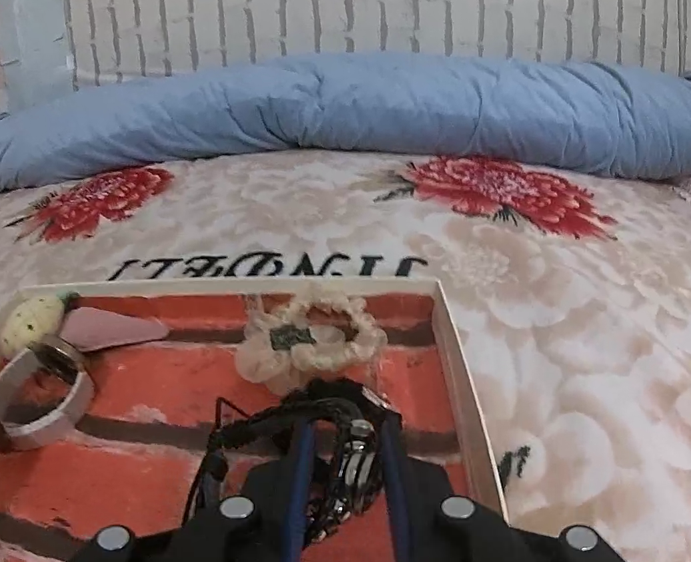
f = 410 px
Range to the spot at pixel x=416, y=33? Answer in a sentence.
Answer: That's 871 millimeters.
How long would a straight line from the spot at pixel x=72, y=59 to the spot at pixel x=23, y=499 be? Tell me briefly.
Answer: approx 1264 millimeters
Tell me how far it is between the spot at pixel x=524, y=412 and the spot at pixel x=296, y=289. Tell me briefly.
Answer: Somewhere around 155 millimeters.
